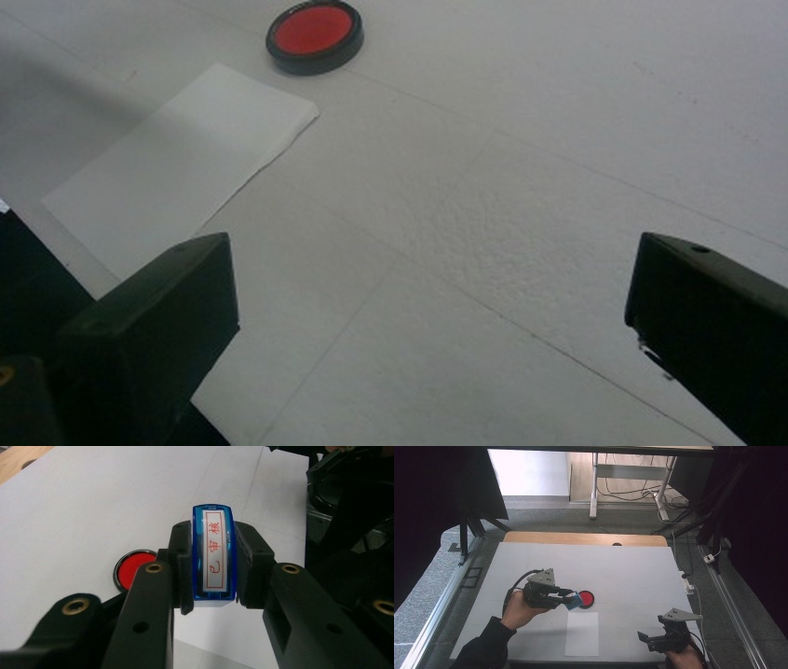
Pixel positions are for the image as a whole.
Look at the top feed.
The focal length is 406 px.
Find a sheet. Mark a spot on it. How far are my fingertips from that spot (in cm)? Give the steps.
Where the fingertips would meet: at (425, 245), depth ≈ 11.2 cm
Sheet: at (177, 162), depth ≈ 24.9 cm
Forward = object depth - fingertip depth = 24.9 - 11.2 = 13.7 cm
Right of the fingertips ≈ -14.2 cm
Down from the fingertips ≈ -4.4 cm
Distance = sqrt(forward^2 + right^2 + down^2) = sqrt(13.7^2 + (-14.2)^2 + (-4.4)^2) = 20.2 cm
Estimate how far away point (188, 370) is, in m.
0.070
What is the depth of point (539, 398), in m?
0.155
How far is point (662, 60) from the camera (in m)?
0.235
